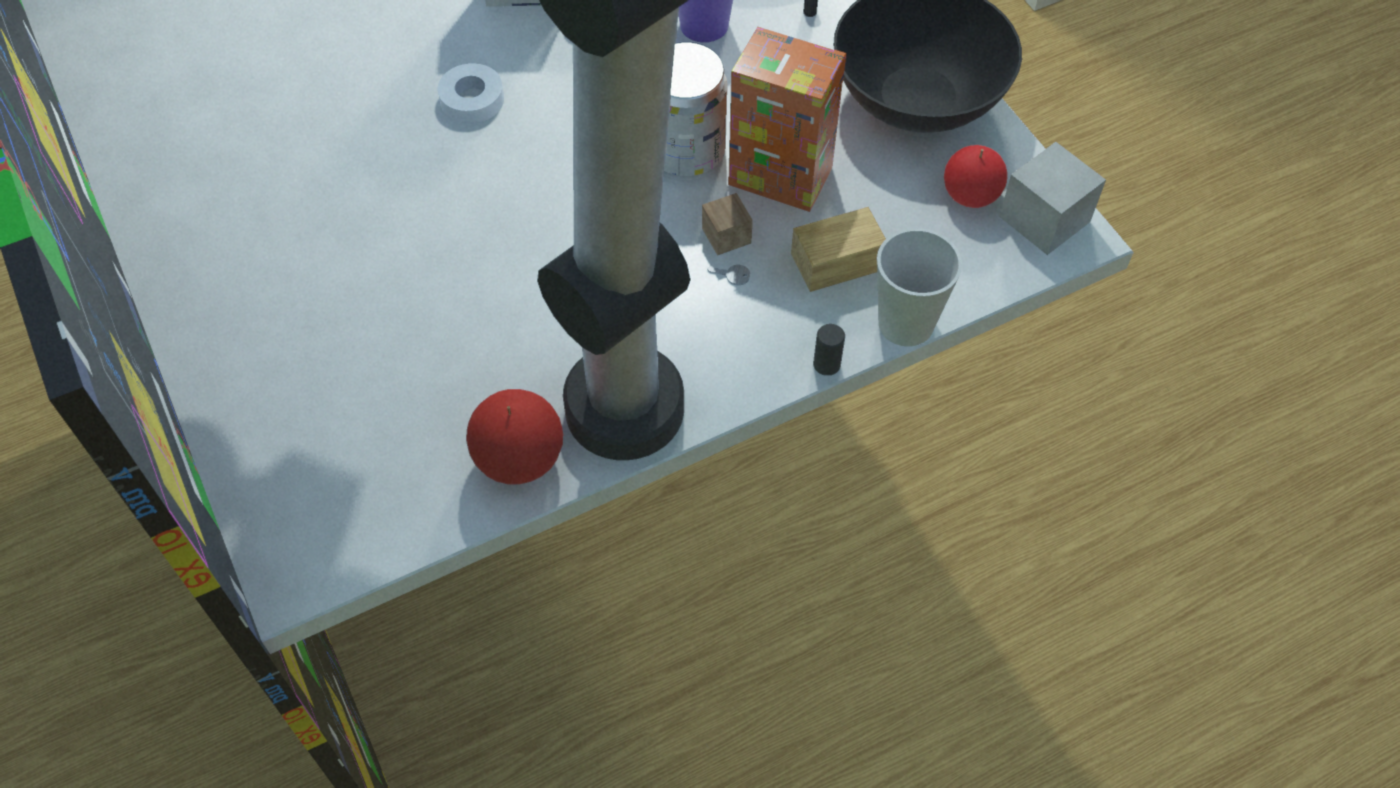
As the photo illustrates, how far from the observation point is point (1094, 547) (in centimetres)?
217.1

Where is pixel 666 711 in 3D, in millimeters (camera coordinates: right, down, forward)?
(-48, 455, 2033)

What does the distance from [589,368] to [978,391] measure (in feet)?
4.10

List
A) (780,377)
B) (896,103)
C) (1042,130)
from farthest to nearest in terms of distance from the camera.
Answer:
1. (1042,130)
2. (896,103)
3. (780,377)

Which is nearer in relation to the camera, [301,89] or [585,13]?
[585,13]

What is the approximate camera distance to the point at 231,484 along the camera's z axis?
125.2 centimetres

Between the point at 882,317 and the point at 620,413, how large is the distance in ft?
0.87

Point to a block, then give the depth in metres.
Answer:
(1051, 198), 1.343 metres

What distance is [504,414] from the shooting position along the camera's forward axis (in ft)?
3.94

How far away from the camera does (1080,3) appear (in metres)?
2.80

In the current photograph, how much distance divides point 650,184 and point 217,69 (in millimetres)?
757

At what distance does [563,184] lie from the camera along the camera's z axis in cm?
143.4

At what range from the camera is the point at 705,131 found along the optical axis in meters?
1.38

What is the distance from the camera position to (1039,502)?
2.21 m

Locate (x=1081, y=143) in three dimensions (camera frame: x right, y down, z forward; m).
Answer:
(0.700, -0.460, 2.605)

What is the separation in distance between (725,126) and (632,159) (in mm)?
500

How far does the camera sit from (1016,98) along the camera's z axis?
8.740 feet

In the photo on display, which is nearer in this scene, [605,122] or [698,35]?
[605,122]
